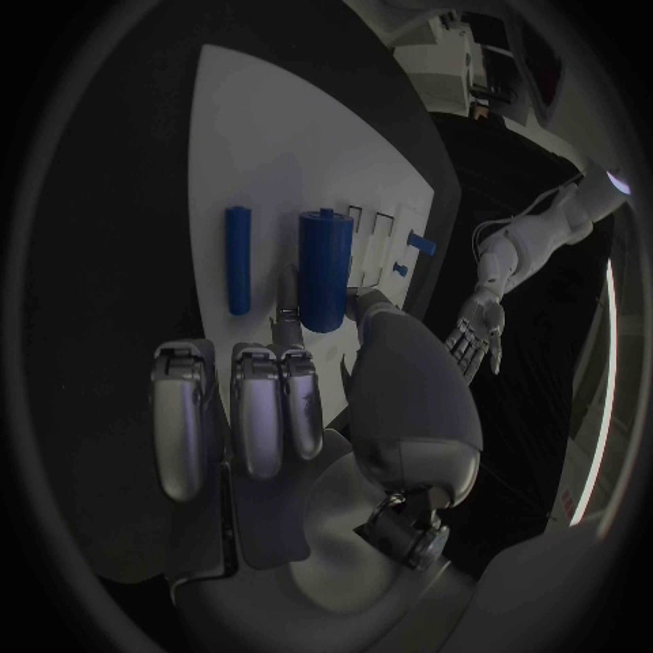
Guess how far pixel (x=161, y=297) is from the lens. 8.0 centimetres.
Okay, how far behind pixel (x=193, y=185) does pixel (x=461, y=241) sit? 64.9 centimetres.
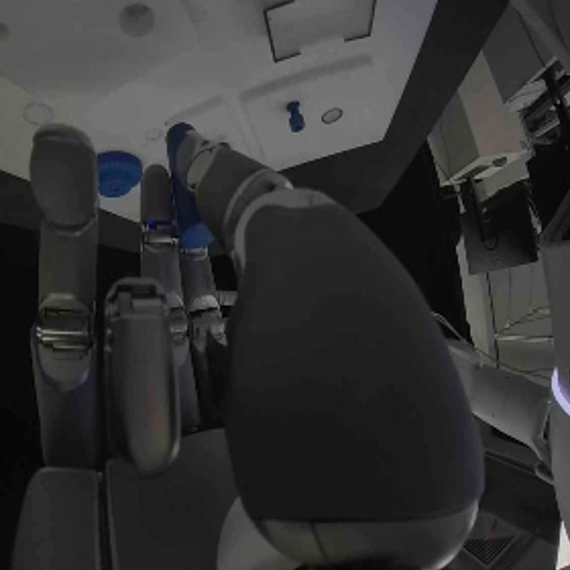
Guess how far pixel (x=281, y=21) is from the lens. 12.6 centimetres.
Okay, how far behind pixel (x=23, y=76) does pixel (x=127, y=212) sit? 24.3 centimetres.
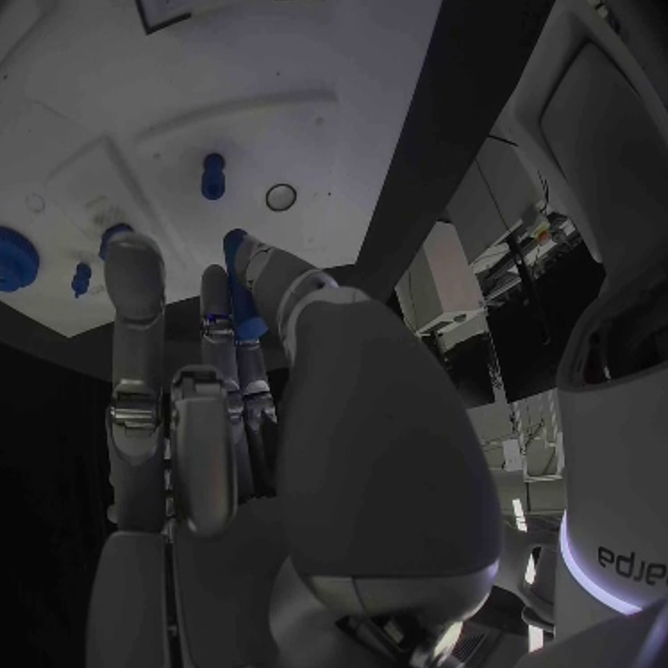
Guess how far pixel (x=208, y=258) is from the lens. 18.4 centimetres.
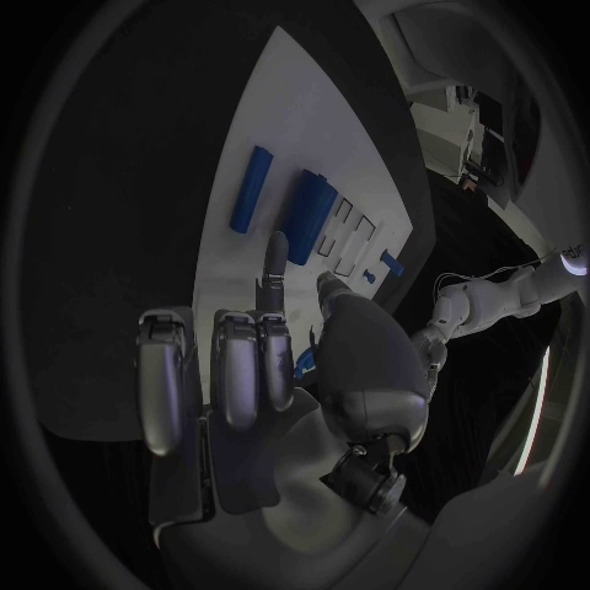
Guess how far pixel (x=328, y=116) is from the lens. 10.9 centimetres.
